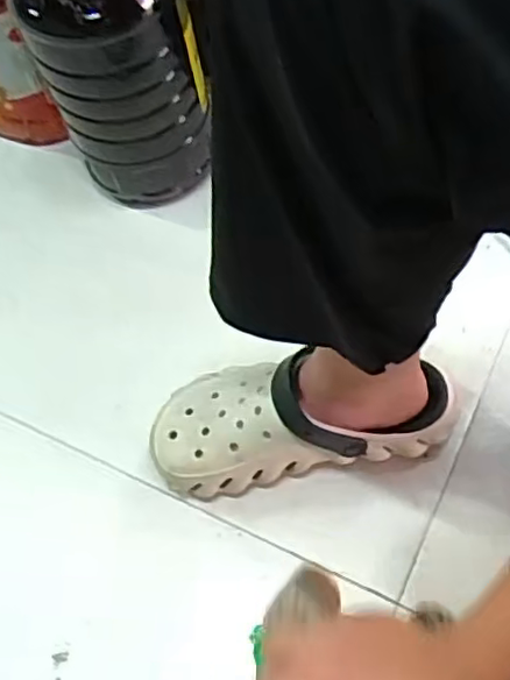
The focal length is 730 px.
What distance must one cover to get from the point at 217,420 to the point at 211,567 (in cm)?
13.1

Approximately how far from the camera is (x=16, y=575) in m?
0.66

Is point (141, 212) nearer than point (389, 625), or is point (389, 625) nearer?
point (389, 625)

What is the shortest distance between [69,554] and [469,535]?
1.174 feet

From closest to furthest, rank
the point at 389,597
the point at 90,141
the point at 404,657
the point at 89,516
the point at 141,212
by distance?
the point at 404,657, the point at 389,597, the point at 89,516, the point at 90,141, the point at 141,212

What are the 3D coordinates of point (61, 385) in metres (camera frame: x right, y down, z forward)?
(-0.195, 0.047, 0.748)

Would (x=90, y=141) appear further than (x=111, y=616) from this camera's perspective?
Yes

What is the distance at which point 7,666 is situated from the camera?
0.62 metres

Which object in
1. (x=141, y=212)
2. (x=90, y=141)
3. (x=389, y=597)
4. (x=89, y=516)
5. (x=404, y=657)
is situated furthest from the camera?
(x=141, y=212)

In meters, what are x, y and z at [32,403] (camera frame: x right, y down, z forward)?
(-0.220, 0.064, 0.739)

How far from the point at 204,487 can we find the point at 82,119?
378mm

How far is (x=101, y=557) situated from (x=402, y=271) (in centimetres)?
42.1

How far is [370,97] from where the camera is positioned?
26.5cm

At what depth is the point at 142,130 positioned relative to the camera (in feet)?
2.42

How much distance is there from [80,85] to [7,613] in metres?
0.48

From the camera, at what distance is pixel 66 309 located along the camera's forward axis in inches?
31.34

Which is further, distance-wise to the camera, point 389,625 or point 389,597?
point 389,597

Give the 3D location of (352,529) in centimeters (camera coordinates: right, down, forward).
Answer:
(8.7, 17.0, 64.1)

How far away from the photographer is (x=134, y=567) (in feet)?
2.13

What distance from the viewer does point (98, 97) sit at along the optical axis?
2.277ft

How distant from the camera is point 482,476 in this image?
2.142 feet

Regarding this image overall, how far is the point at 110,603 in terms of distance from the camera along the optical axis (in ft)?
2.10

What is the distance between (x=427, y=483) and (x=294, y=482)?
12.3 cm
